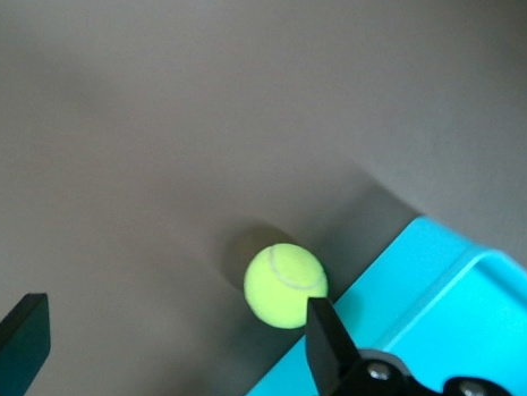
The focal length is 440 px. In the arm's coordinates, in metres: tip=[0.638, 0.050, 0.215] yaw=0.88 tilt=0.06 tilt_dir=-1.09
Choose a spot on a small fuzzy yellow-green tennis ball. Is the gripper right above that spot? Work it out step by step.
Small fuzzy yellow-green tennis ball: pixel (283, 275)
Going straight down, the gripper lands at: (200, 175)
Offset right in the picture ~ 0.064 m
Offset up in the picture ~ -0.066 m
Picture right, in the arm's axes = (cos(yaw), sin(yaw)) = (cos(0.88), sin(0.88)) = (0.637, 0.771)
Picture up, in the arm's axes = (-sin(yaw), cos(yaw)) = (-0.771, 0.637)
Move = offset right * picture right + offset up * picture up = 0.064 * (0.637, 0.771) + (-0.066) * (-0.771, 0.637) = (0.092, 0.007) m
Target = tip + move = (0.638, 0.050) + (0.092, 0.007) = (0.730, 0.057) m
Distance to move = sqrt(0.092**2 + 0.007**2) = 0.092 m
Lined up (within 0.02 m)? 0.092 >= 0.02, so no
